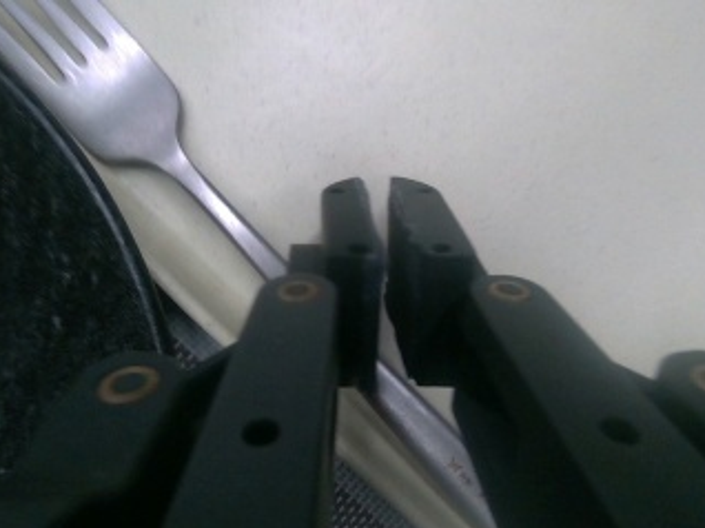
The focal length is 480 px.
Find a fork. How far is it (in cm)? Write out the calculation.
Pixel: (109, 98)
Edges: (97, 156), (173, 87)
Apparent size = sqrt((173 - 97)**2 + (156 - 87)**2) = 103 px
Physical size ~ 2.2 cm
Depth = focal length * physical size / apparent size = 480 * 2.2 / 103 = 10.3 cm
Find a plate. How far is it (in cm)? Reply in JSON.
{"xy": [16, 289], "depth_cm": 9.0}
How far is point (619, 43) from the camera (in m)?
0.121
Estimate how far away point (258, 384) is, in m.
0.060
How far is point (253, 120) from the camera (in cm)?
10.8
